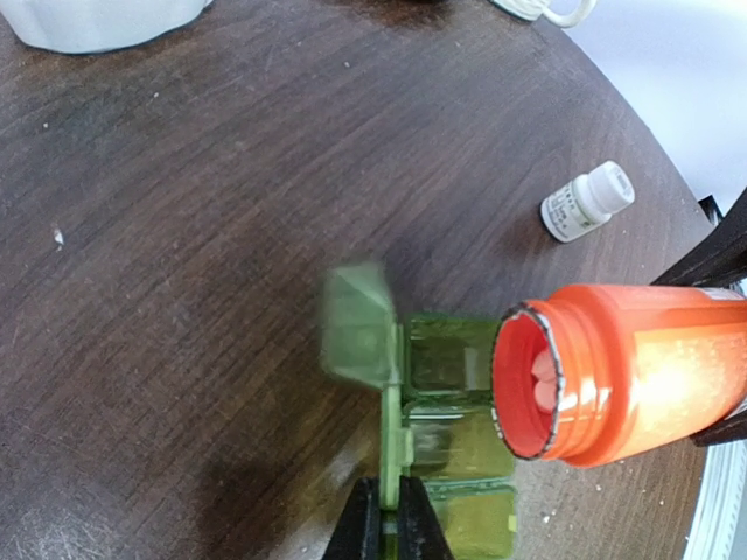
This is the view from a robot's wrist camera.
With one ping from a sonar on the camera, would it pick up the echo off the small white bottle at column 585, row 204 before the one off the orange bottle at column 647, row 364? No.
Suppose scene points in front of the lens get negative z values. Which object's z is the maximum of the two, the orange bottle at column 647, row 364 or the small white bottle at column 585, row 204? The orange bottle.
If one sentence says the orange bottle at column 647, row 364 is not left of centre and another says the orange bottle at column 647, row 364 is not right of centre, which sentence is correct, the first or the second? The first.
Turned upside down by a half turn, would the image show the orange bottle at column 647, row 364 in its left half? Yes.
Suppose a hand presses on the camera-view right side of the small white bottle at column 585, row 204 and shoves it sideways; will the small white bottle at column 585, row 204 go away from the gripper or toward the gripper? Toward the gripper.
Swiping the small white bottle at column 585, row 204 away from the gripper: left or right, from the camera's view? Right.
